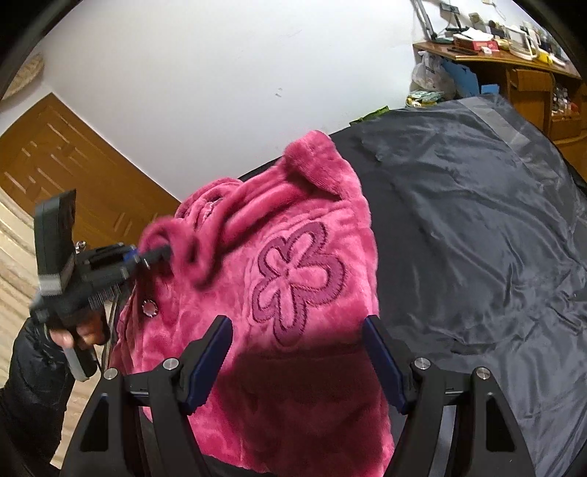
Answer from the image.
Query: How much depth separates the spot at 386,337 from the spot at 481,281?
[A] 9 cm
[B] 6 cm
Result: [B] 6 cm
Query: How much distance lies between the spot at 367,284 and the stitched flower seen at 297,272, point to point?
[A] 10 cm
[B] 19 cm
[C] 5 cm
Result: [C] 5 cm
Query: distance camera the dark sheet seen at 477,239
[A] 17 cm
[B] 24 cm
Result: [A] 17 cm
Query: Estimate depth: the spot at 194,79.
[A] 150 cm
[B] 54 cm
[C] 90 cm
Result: [C] 90 cm
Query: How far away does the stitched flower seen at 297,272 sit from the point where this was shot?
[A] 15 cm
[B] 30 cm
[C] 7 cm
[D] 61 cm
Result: [A] 15 cm
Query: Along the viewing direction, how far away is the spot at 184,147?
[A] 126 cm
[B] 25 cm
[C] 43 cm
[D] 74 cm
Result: [A] 126 cm
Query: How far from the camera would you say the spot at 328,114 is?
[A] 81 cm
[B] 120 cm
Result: [B] 120 cm
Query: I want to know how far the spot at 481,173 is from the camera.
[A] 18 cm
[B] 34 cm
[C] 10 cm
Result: [A] 18 cm
